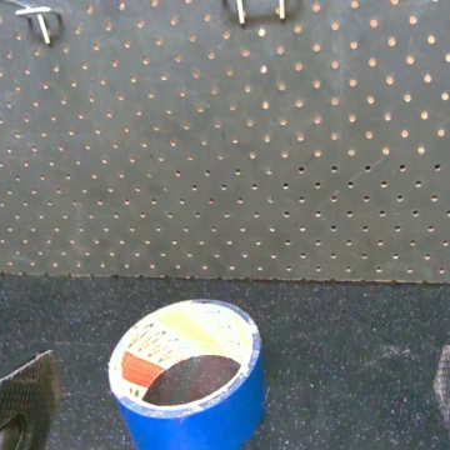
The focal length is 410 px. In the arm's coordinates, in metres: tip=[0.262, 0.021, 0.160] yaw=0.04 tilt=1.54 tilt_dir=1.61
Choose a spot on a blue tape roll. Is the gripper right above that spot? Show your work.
Blue tape roll: pixel (213, 424)
Spot straight below the gripper: below the image
Error right in the image ≈ -0.029 m
Error up in the image ≈ 0.063 m
Image right, in the arm's axes = (cos(yaw), sin(yaw)) = (cos(0.04), sin(0.04)) = (0.999, 0.040)
Image up, in the arm's axes = (-sin(yaw), cos(yaw)) = (-0.040, 0.999)
Move = error right × image right + error up × image up = -0.029 × (0.999, 0.040) + 0.063 × (-0.040, 0.999) = (-0.031, 0.062) m
Target = tip + move = (0.262, 0.021) + (-0.031, 0.062) = (0.231, 0.083) m
Length of the move = √((-0.031)² + 0.062²) = 0.069 m
Lined up (within 0.02 m)? 0.069 ≥ 0.02, so no
